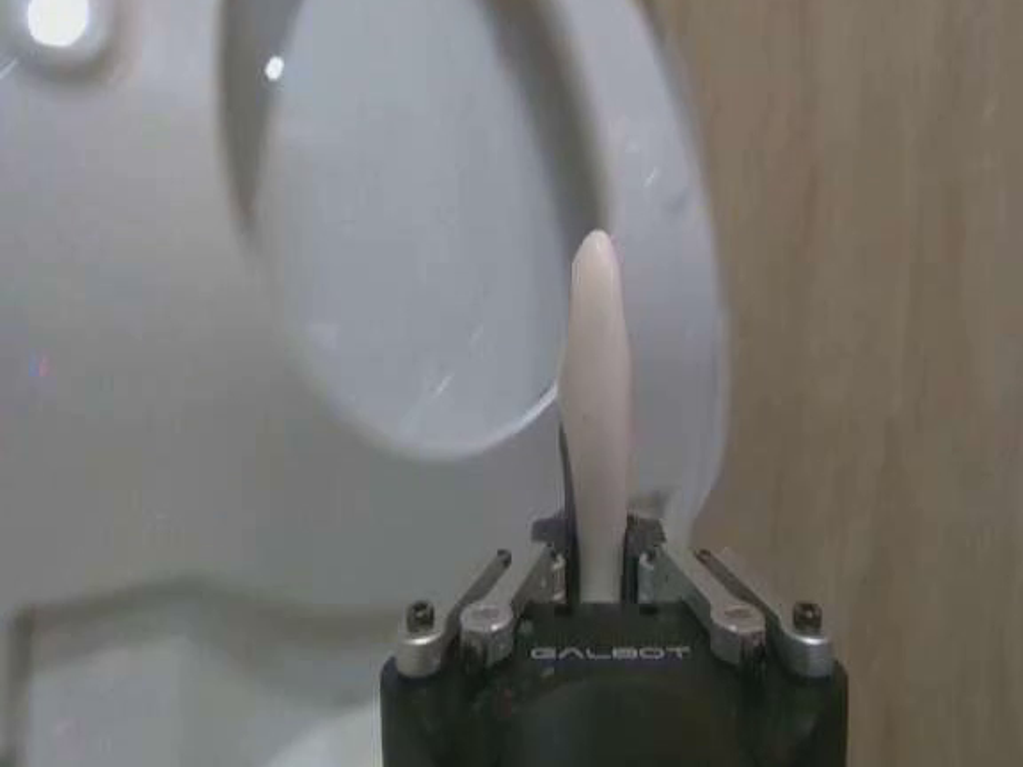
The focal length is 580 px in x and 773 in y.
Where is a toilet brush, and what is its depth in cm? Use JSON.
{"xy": [599, 402], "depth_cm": 16.9}
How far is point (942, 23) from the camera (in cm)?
53.4
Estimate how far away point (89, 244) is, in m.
0.202
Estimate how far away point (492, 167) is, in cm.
37.9
